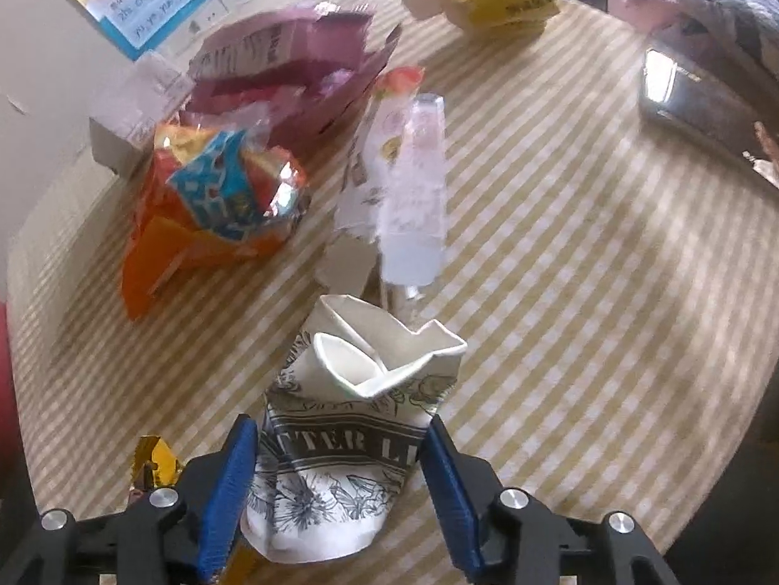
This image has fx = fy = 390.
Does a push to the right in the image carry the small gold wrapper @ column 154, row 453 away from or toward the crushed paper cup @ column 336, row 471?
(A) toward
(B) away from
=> (A)
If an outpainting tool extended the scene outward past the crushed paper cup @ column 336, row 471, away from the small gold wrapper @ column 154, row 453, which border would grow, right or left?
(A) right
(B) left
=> (A)
